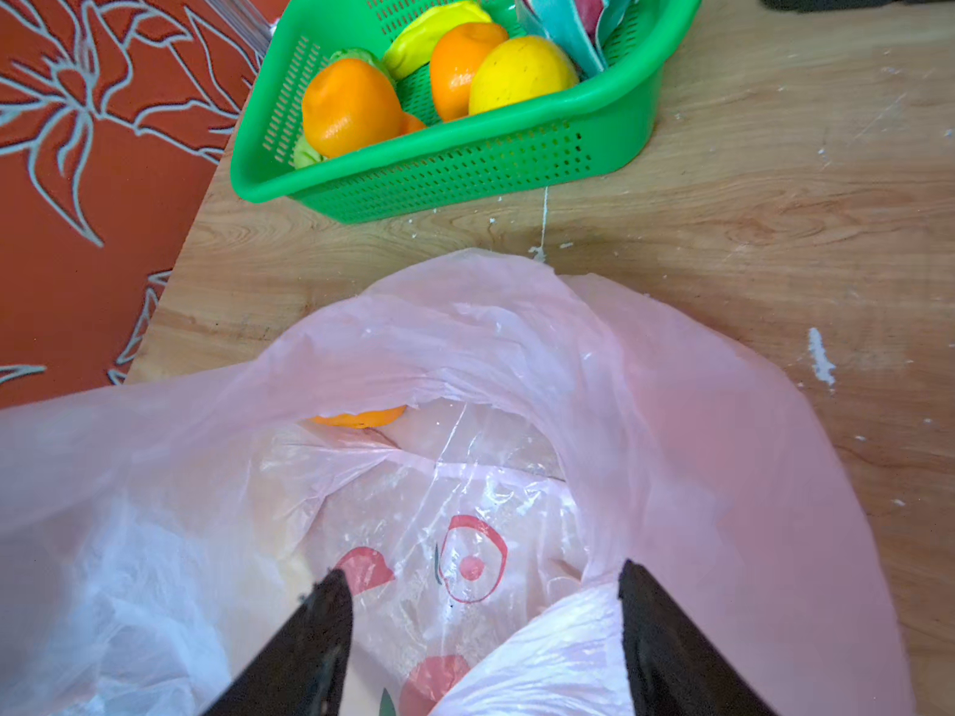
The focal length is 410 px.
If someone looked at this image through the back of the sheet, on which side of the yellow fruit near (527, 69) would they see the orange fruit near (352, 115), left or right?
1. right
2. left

1

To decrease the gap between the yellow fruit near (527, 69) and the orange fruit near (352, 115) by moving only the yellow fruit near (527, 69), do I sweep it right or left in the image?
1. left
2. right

1

